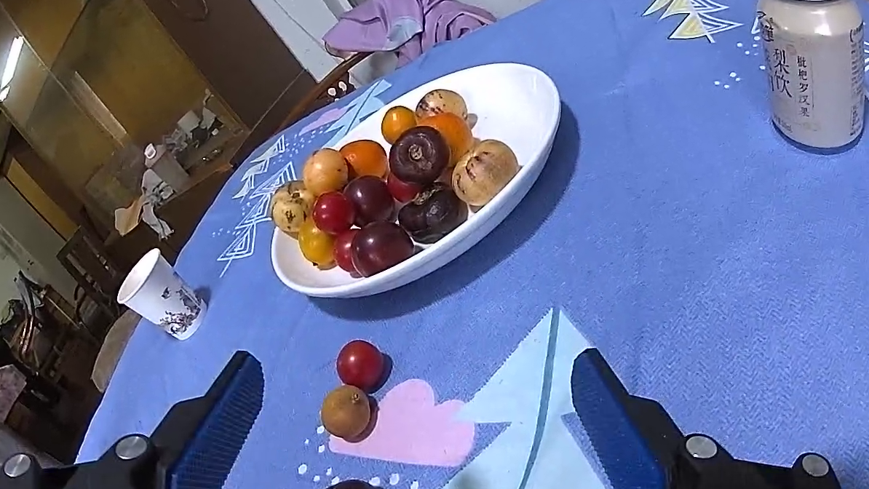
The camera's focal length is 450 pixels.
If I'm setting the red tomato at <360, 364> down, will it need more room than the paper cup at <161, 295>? no
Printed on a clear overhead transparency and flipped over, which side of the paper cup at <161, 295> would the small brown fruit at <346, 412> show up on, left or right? left
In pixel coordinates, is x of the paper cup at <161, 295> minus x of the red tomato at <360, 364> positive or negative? negative
